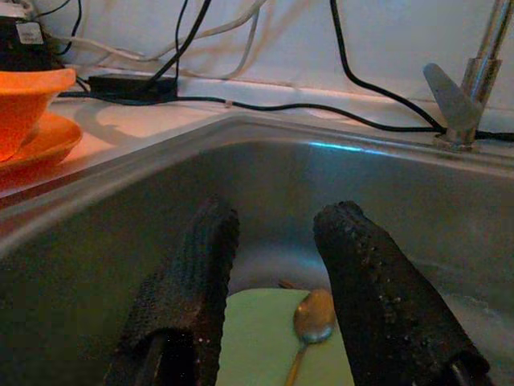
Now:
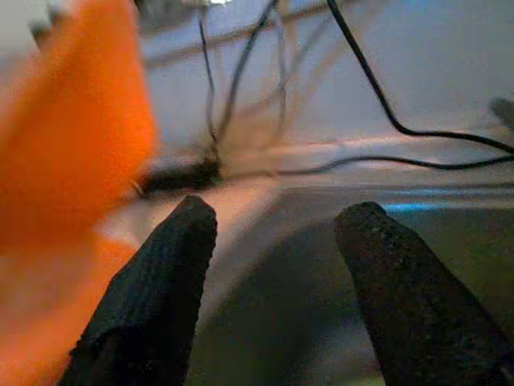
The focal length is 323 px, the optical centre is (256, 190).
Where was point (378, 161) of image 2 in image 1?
[326, 111]
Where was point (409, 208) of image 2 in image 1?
[342, 150]
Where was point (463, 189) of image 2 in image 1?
[389, 142]
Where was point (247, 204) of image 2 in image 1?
[197, 121]
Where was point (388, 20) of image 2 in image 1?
out of view
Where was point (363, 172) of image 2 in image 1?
[310, 118]
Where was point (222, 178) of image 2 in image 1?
[175, 98]
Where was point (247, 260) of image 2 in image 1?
[187, 156]
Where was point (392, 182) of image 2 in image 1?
[333, 128]
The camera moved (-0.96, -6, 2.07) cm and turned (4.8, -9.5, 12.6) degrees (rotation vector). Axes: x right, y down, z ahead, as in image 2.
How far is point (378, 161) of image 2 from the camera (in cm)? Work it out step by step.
In image 1: (326, 111)
Lens distortion: small
Without the rotation = (326, 111) rotated by (-4.8, 9.5, -12.6) degrees = (365, 116)
Parallax in y = 116 − 161 = -45 px
Pixels from centre = 116 − 190 = -74 px
Depth = (focal length × move down − pixels from centre × move ahead) / parallax = (323 × (-6) − (-74) × 2.07) / (-45) = (-1938 − (-153.18)) / (-45) = -1784.82 / (-45) = 39.7 cm
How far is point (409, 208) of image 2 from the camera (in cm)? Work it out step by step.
In image 1: (342, 150)
Lens distortion: small
Without the rotation = (342, 150) rotated by (-4.8, 9.5, -12.6) degrees = (392, 151)
Parallax in y = 151 − 208 = -57 px
Pixels from centre = 151 − 190 = -39 px
Depth = (focal length × move down − pixels from centre × move ahead) / parallax = (323 × (-6) − (-39) × 2.07) / (-57) = (-1938 − (-80.73)) / (-57) = -1857.27 / (-57) = 32.6 cm
